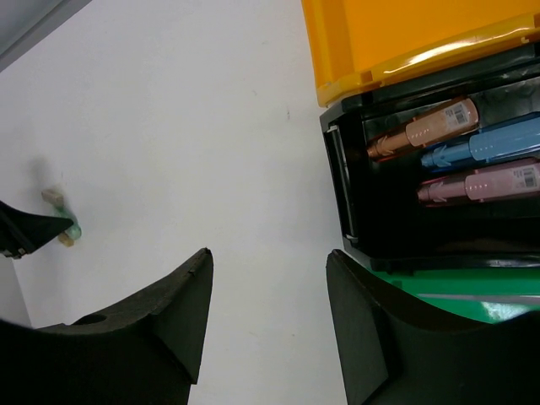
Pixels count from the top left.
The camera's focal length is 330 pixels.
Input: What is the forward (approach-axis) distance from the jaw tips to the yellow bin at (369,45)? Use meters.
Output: 0.197 meters
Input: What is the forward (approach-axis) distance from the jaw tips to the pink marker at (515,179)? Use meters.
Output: 0.080 meters
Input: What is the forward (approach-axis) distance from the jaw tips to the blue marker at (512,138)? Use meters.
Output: 0.099 meters
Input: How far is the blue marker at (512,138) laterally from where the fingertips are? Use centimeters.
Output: right: 16.5 centimeters
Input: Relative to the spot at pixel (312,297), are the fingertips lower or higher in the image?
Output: higher
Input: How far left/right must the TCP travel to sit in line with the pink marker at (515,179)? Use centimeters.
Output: right: 16.9 centimeters
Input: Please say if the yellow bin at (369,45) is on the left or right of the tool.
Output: right
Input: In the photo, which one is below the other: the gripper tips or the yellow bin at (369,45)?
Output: the gripper tips
